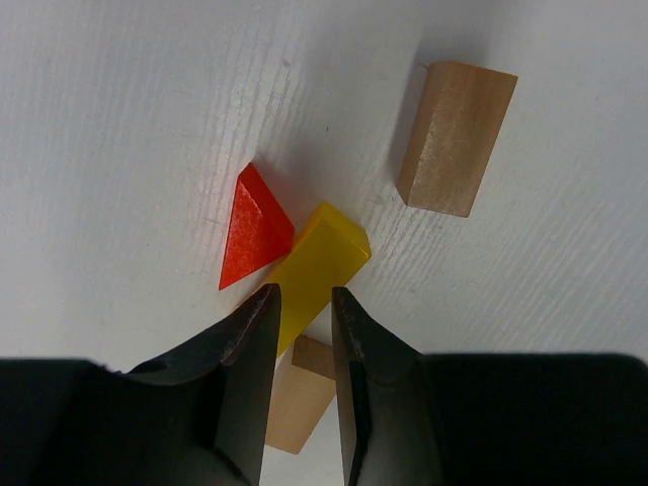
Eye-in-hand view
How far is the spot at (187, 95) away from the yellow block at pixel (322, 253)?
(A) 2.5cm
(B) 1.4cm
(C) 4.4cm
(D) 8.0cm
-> (D) 8.0cm
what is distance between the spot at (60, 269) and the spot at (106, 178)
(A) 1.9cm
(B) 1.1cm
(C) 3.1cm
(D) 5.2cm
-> (D) 5.2cm
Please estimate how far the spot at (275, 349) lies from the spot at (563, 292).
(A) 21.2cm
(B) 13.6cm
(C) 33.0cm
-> (B) 13.6cm
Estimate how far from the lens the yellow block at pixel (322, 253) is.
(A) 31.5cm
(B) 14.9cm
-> (B) 14.9cm
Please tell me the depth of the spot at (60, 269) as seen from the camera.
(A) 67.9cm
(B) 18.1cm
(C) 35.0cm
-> (B) 18.1cm
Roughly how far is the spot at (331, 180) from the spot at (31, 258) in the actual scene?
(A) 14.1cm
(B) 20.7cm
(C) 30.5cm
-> (A) 14.1cm
